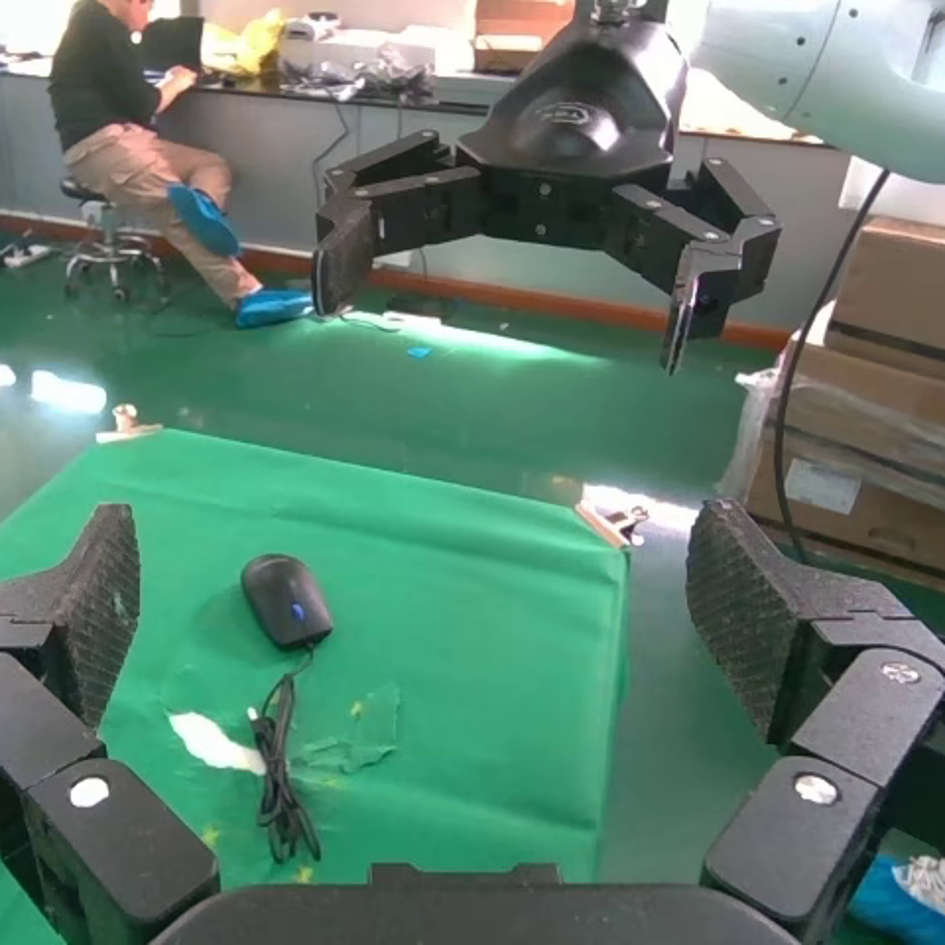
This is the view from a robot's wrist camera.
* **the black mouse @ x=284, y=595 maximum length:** 88 mm.
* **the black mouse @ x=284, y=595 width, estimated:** 57 mm.
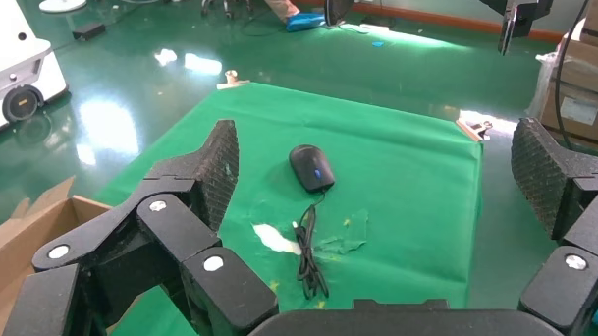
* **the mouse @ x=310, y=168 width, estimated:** 56 mm.
